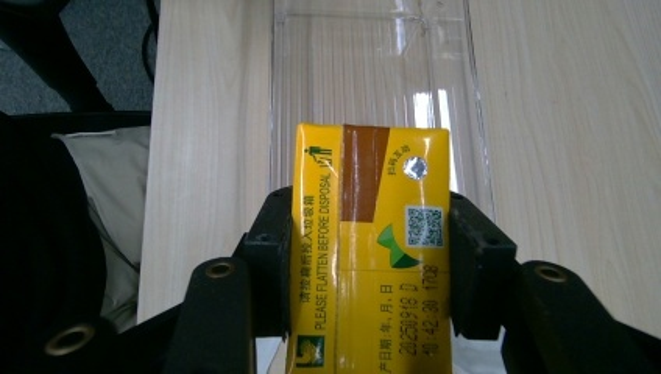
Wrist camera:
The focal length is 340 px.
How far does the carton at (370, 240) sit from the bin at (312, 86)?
~28.1cm
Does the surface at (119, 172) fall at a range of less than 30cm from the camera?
No
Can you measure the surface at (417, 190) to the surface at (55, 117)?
~59.1cm
